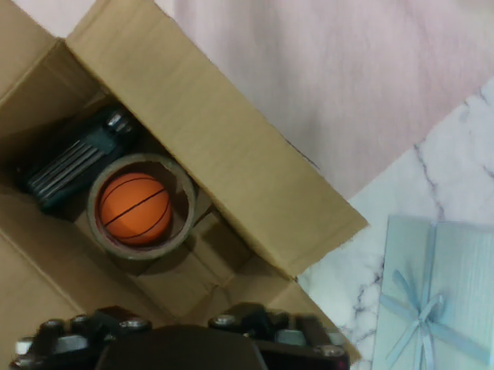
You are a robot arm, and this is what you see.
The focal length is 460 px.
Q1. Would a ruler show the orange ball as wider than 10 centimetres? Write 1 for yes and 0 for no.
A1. 0

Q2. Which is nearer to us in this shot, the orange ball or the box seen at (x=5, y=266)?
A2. the box

